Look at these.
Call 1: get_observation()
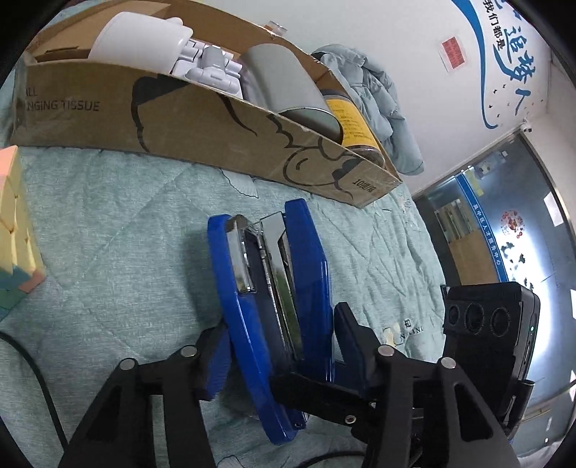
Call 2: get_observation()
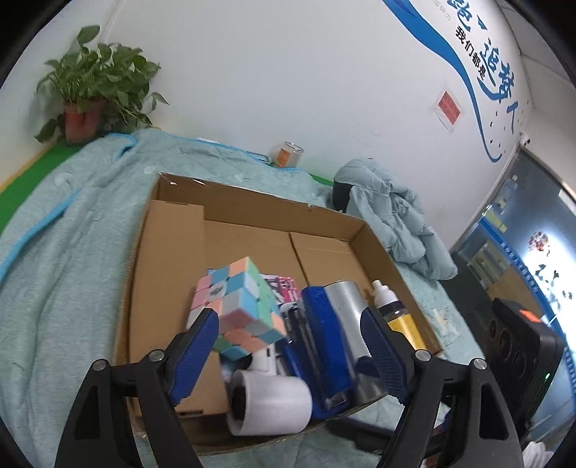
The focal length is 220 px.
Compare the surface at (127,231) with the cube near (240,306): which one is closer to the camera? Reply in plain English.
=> In this photo, of the surface at (127,231) and the cube near (240,306), the one closer to the camera is the cube near (240,306).
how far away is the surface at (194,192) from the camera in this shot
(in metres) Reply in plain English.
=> From the look of it, the surface at (194,192) is 0.333 metres from the camera.
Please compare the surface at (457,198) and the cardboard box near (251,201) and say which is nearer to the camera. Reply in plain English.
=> Measured from the camera, the closer of the surface at (457,198) and the cardboard box near (251,201) is the cardboard box near (251,201).
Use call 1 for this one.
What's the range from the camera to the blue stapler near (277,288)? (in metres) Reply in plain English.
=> From the look of it, the blue stapler near (277,288) is 0.118 metres from the camera.
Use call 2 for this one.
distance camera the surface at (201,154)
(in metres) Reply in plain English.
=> Measured from the camera, the surface at (201,154) is 0.601 metres away.
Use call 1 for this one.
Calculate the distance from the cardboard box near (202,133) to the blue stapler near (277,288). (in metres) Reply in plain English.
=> From the cardboard box near (202,133) to the blue stapler near (277,288) it is 0.115 metres.
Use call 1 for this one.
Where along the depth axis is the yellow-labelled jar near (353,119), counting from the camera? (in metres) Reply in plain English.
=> Measured from the camera, the yellow-labelled jar near (353,119) is 0.206 metres away.
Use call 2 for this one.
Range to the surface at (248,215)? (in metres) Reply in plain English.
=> The camera sees the surface at (248,215) at a depth of 0.403 metres.
